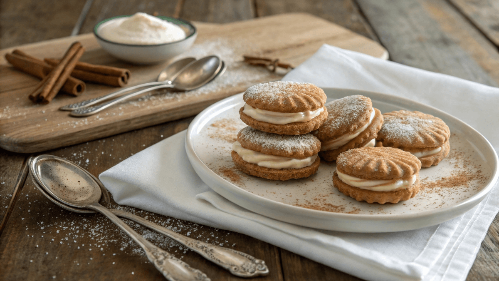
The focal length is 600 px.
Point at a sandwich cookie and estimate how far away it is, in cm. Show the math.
Pixel: (275, 154)
Opposite edges: (232, 150), (319, 158)
Apparent span = √((319 - 232)² + (158 - 150)²) = 87 px
True span ≈ 6.1 cm
Depth = focal length · true span / apparent span = 600 · 6.1 / 87 = 42.1 cm
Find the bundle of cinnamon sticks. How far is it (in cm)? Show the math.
Pixel: (65, 73)
Opposite edges: (7, 60), (129, 77)
Apparent span = √((129 - 7)² + (77 - 60)²) = 123 px
True span ≈ 11.8 cm
Depth = focal length · true span / apparent span = 600 · 11.8 / 123 = 57.6 cm
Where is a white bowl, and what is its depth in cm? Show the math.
Pixel: (149, 50)
Opposite edges: (102, 48), (193, 41)
Apparent span = √((193 - 102)² + (48 - 41)²) = 91 px
True span ≈ 9.1 cm
Depth = focal length · true span / apparent span = 600 · 9.1 / 91 = 60.0 cm
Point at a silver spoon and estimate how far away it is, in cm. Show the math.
Pixel: (199, 247)
Opposite edges: (29, 165), (265, 275)
Apparent span = √((265 - 29)² + (275 - 165)²) = 260 px
True span ≈ 15.9 cm
Depth = focal length · true span / apparent span = 600 · 15.9 / 260 = 36.7 cm
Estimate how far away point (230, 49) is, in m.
0.674
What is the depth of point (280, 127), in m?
0.418
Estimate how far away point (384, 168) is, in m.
0.391
